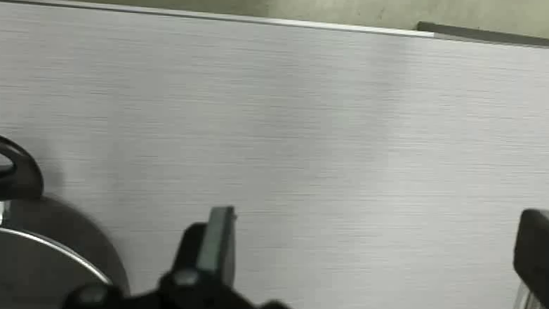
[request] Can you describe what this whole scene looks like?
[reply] The camera looks down at a mostly empty, light grey surface with a fine brushed texture. A dark, round piece of what looks like cookware with a shiny rim and a black handle is partly visible at the left edge, and dark gripper parts show at the bottom and right. Along the top, past the edge of the surface, there is a strip of dull greenish-grey background.
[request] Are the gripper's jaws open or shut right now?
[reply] The gripper is open, with its two fingers spread well apart.
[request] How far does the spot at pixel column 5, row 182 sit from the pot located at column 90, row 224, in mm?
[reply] Approx. 89 millimetres.
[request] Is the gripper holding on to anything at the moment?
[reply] No, there is nothing between its fingers except a view of the bare surface.
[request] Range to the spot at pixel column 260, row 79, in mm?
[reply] Approx. 508 millimetres.
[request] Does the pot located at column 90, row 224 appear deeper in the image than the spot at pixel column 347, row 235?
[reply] No.
